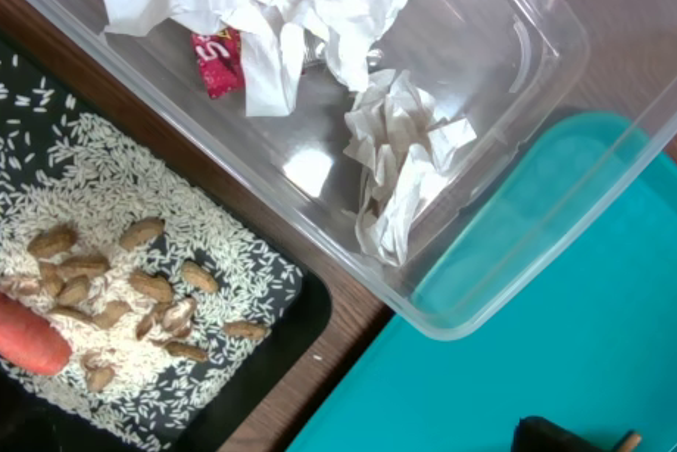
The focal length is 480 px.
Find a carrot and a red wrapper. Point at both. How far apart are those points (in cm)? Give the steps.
Carrot: at (11, 329), depth ≈ 26.9 cm
Red wrapper: at (217, 47), depth ≈ 22.4 cm
Offset across the image ≈ 18.5 cm
Depth offset = 26.9 - 22.4 = 4.5 cm
Straight-line distance = sqrt(offset across the image^2 + depth offset^2) = sqrt(18.5^2 + 4.5^2) = 19.0 cm
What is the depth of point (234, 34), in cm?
22.4
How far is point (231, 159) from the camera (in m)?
0.187
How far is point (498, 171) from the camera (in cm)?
29.2
